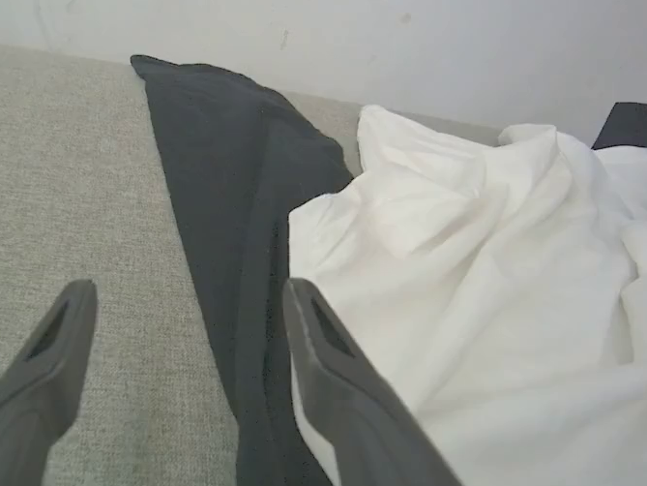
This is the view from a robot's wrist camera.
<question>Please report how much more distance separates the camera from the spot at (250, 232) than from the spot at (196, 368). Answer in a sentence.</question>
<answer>The camera's distance to the spot at (250, 232) is greater than its distance to the spot at (196, 368) by 4.7 cm.</answer>
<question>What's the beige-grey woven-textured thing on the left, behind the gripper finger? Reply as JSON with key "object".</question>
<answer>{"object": "fabric-covered surface"}</answer>
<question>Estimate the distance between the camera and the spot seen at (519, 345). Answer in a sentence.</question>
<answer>Seen from the camera, the spot seen at (519, 345) lies at a depth of 23.5 cm.</answer>
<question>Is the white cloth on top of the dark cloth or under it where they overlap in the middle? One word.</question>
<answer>On</answer>
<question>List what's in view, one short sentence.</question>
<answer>There's a white cloth, a dark grey cloth, a beige-grey fabric surface, a pale wall and two gripper fingers.</answer>
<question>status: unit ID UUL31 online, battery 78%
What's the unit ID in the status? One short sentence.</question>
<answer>The unit ID is UUL31.</answer>
